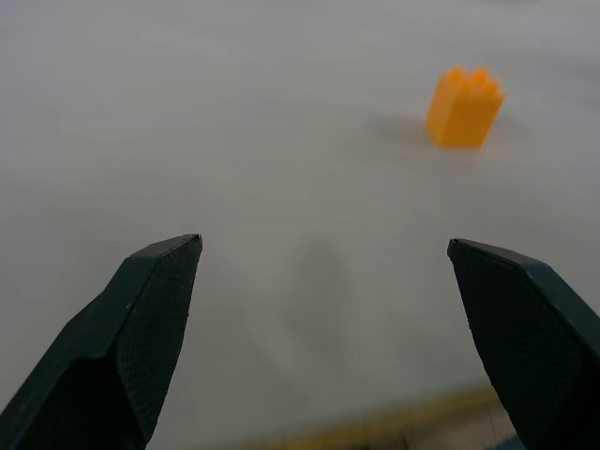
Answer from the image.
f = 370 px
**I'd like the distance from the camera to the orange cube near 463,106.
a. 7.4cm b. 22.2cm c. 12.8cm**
b

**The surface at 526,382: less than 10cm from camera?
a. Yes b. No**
a

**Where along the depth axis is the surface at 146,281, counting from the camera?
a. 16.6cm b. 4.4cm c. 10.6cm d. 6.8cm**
d

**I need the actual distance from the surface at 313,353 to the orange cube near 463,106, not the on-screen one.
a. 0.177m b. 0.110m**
a

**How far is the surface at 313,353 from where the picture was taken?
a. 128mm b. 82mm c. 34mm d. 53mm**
a

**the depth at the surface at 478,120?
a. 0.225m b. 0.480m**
a

